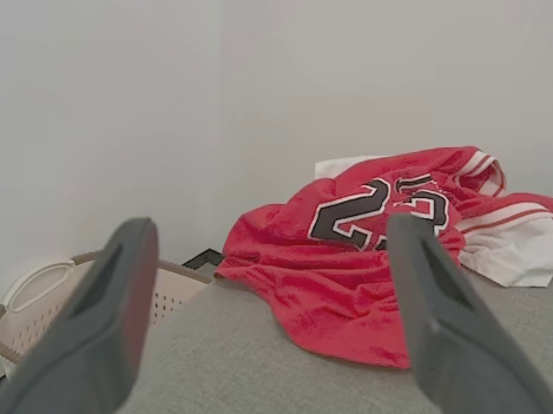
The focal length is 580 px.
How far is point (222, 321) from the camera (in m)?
0.398
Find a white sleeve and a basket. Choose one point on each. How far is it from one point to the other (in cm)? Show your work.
White sleeve: at (522, 251), depth ≈ 43.3 cm
Basket: at (34, 299), depth ≈ 72.7 cm
Difference across the image ≈ 50.5 cm
Depth difference = 72.7 − 43.3 = 29.4 cm
Straight-line distance = √(difference across the image² + depth difference²) = √(50.5² + 29.4²) = 58.4 cm
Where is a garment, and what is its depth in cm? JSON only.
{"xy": [308, 255], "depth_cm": 41.9}
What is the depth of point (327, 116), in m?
0.852
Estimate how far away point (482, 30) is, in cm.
70.3
